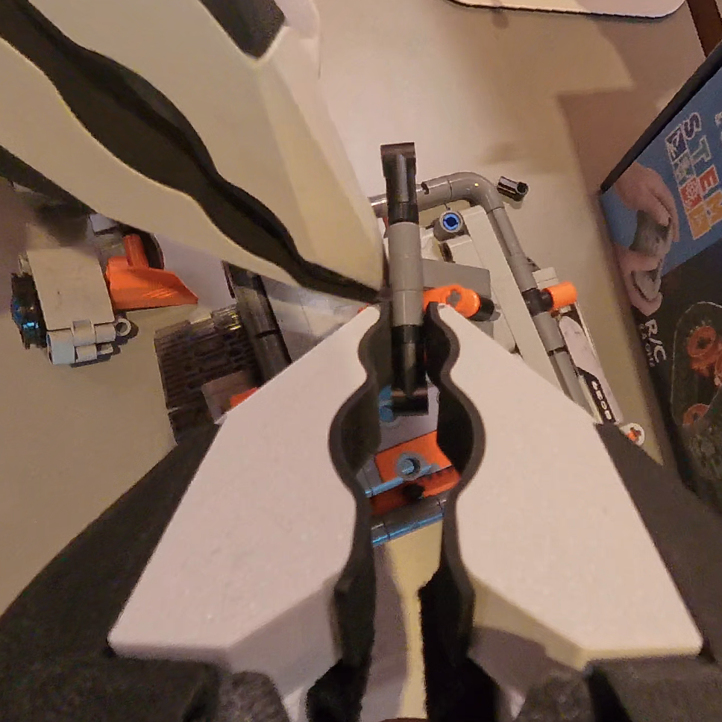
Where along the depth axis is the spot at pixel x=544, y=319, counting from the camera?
around 18.2 centimeters

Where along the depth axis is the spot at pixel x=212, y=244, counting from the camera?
around 13.5 centimeters

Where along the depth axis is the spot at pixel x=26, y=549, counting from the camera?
around 26.0 centimeters

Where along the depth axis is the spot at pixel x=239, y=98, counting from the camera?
around 10.6 centimeters

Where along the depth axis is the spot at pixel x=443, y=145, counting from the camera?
around 31.9 centimeters

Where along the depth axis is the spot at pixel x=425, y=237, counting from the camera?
around 18.7 centimeters

